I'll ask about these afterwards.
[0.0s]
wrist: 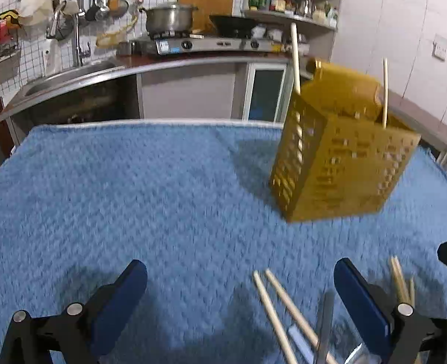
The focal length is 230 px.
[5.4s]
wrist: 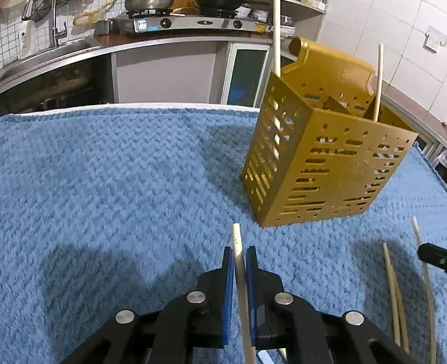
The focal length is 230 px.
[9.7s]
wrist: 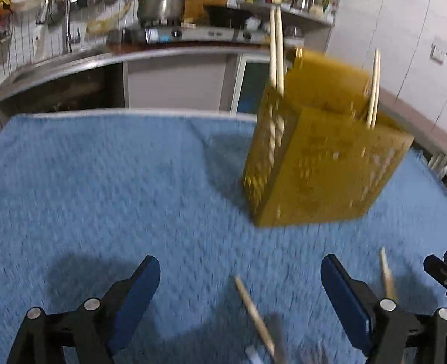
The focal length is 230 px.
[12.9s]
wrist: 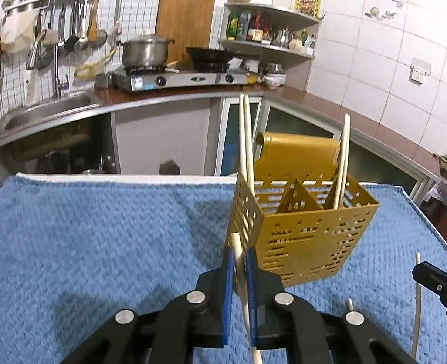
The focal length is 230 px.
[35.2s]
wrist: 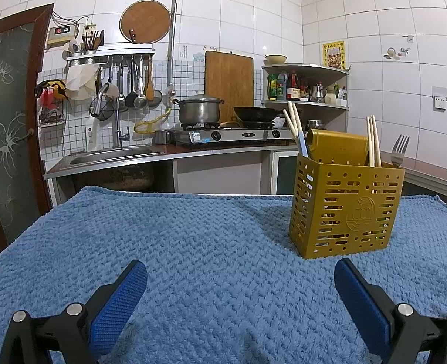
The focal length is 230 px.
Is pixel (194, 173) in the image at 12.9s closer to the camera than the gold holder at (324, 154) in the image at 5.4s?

Nope

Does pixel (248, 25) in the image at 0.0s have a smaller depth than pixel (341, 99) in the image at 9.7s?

Nope

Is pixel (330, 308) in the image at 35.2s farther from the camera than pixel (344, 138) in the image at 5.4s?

Yep

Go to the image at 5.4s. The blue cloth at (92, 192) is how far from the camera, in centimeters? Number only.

21.9

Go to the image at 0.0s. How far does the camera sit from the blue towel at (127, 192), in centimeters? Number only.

26.4

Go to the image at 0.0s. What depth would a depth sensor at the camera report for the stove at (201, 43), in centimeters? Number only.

96.3

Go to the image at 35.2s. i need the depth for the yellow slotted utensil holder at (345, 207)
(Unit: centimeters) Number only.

26.1

